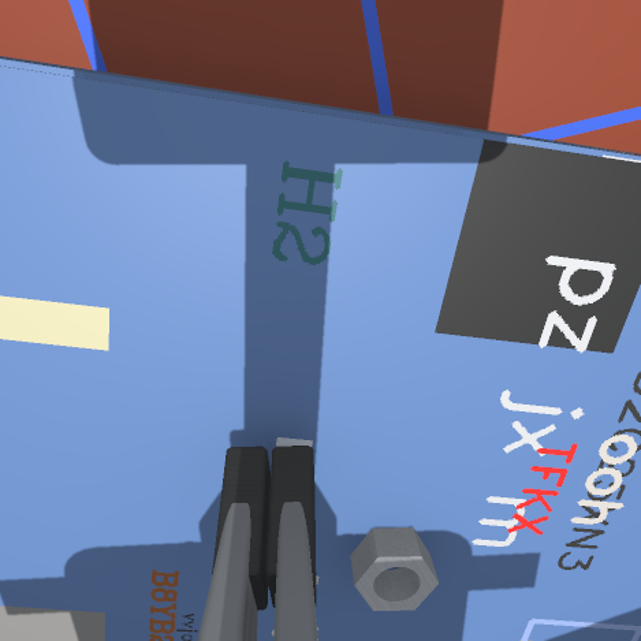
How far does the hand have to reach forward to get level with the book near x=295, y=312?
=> 1.5 cm
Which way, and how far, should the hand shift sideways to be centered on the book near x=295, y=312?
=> 0.5 cm right
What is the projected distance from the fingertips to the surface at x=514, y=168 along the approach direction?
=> 2.5 cm
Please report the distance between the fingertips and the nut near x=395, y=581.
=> 4.3 cm
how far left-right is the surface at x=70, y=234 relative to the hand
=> 3.4 cm left
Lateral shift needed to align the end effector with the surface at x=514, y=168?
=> 4.3 cm right
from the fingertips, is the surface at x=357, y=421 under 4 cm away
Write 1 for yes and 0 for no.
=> 1
